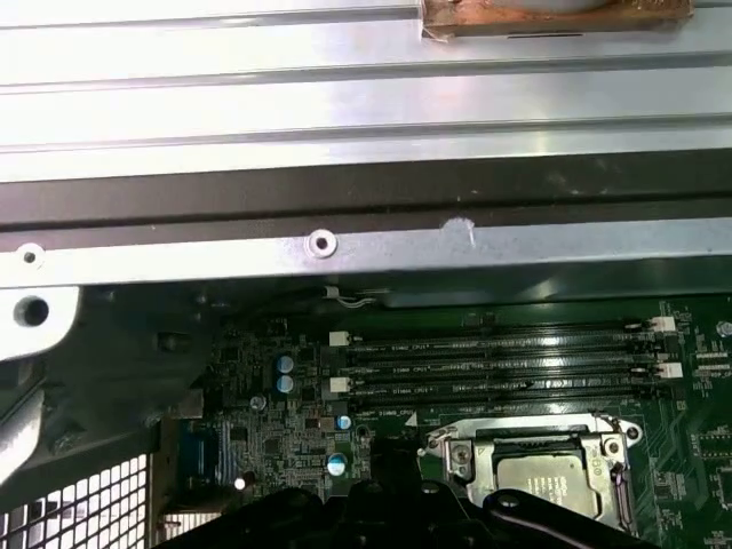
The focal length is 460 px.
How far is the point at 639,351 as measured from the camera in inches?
8.38

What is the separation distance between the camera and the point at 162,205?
0.08 m

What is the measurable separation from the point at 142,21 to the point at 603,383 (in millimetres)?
331

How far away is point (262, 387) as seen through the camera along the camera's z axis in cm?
22.1

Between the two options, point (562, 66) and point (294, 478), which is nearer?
point (294, 478)

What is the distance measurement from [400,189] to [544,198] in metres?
0.02

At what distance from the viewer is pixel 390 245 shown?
0.08 metres

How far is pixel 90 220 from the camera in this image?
0.08 meters

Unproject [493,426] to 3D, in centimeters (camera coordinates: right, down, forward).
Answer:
(6.1, 6.9, 21.4)

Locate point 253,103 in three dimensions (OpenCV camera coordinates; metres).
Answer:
(-0.065, -0.103, 0.263)

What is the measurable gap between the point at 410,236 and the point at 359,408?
156 millimetres

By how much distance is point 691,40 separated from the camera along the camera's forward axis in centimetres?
26.5

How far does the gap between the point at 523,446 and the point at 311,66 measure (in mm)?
237

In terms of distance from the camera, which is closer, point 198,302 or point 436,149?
point 198,302

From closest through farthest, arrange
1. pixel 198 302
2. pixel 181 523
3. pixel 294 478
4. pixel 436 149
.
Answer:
1. pixel 198 302
2. pixel 181 523
3. pixel 294 478
4. pixel 436 149

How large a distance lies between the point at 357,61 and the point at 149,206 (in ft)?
0.74

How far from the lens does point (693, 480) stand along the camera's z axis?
0.687ft

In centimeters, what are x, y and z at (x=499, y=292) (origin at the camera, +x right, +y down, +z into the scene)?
(6.0, 0.5, 20.3)

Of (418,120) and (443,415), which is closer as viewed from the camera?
(443,415)

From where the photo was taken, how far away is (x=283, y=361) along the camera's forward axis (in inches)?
8.43

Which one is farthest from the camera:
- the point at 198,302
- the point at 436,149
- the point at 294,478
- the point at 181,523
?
the point at 436,149

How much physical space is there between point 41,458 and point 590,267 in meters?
0.12

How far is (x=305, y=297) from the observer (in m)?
0.17
